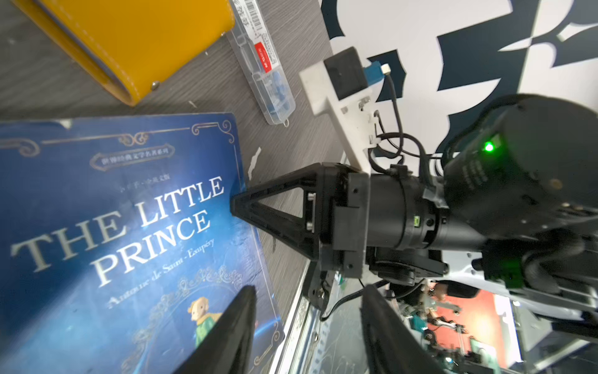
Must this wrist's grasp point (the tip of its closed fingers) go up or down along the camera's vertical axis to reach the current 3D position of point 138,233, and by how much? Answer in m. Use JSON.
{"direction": "up", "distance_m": 0.023}

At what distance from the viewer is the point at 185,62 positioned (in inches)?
5.22

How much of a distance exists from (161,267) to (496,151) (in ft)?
0.620

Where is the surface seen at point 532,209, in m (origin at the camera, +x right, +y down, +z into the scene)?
(0.102, 0.013, 0.094)

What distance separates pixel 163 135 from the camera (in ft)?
0.411

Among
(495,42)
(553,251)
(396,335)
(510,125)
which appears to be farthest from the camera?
(495,42)

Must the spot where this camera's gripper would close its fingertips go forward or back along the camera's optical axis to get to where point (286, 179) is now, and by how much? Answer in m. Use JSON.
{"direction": "forward", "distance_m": 0.058}

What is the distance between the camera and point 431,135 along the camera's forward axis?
51.3cm

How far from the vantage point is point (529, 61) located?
1.173ft

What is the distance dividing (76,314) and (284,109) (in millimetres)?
201

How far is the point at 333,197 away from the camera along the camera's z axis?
0.140m

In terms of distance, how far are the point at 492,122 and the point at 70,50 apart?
20.7 cm

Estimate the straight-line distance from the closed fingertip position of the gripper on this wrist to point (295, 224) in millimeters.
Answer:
66

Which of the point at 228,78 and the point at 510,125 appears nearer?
the point at 510,125

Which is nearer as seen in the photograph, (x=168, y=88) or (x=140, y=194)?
(x=140, y=194)

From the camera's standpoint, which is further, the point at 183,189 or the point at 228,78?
the point at 228,78

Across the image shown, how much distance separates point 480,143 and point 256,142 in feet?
0.571

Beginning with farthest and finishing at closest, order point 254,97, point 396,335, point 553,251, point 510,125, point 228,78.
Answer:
point 254,97 > point 228,78 > point 553,251 > point 510,125 > point 396,335

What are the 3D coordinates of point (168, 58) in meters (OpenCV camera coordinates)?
(-0.080, -0.066, 0.122)

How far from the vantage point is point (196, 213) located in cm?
14.3

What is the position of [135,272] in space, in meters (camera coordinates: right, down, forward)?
(-0.093, 0.048, 0.114)

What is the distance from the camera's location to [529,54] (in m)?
0.351

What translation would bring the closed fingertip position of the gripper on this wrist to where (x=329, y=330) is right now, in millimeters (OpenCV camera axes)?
(39, 179, 246)

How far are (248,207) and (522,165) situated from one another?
0.519ft

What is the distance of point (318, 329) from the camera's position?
30.9 cm

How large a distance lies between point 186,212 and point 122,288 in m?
0.047

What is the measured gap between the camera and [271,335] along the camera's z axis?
0.698 feet
